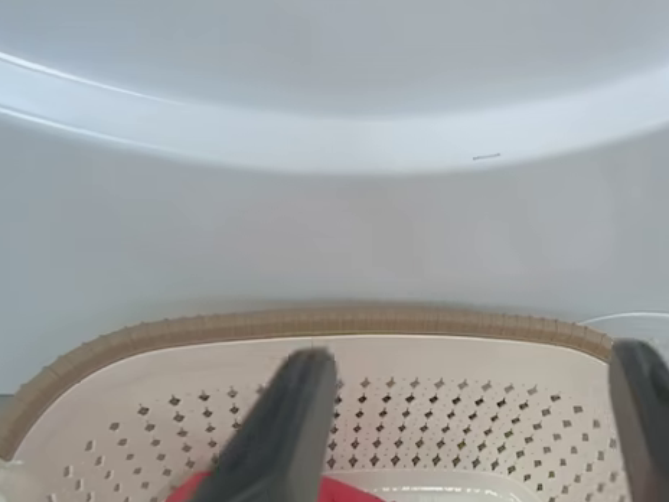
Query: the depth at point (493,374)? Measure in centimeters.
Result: 35 cm
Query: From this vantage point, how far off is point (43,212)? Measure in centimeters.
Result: 30 cm
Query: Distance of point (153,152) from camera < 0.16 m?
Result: No
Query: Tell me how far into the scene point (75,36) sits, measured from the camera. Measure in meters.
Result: 0.25 m
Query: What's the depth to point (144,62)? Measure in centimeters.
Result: 26 cm
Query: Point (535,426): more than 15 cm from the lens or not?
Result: Yes
